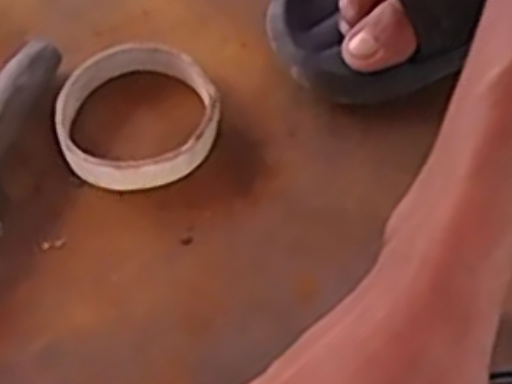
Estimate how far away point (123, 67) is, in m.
0.542
